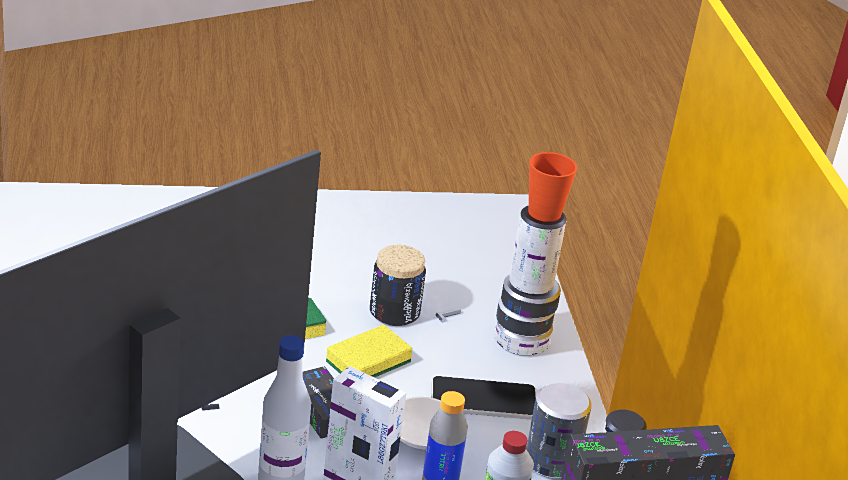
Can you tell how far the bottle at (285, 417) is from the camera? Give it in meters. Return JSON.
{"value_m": 1.90}
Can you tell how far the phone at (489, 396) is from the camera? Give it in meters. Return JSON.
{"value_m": 2.18}
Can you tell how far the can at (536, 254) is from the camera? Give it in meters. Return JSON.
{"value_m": 2.19}
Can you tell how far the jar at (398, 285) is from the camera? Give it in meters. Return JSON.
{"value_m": 2.27}
